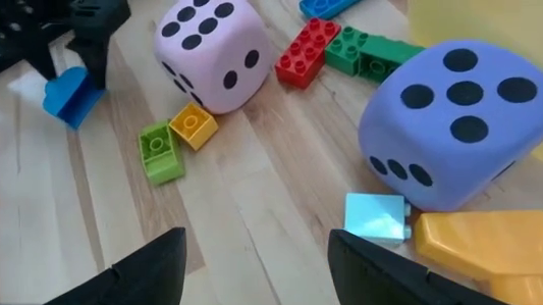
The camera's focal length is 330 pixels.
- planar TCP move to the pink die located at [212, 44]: Left by 2.4cm / up by 6.8cm.
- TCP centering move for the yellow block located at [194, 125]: Left by 4.2cm / up by 0.0cm.
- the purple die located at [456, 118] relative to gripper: Right by 11.3cm / up by 2.7cm / forward by 8.4cm.
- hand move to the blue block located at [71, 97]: Left by 18.4cm / up by 1.9cm / forward by 28.0cm.
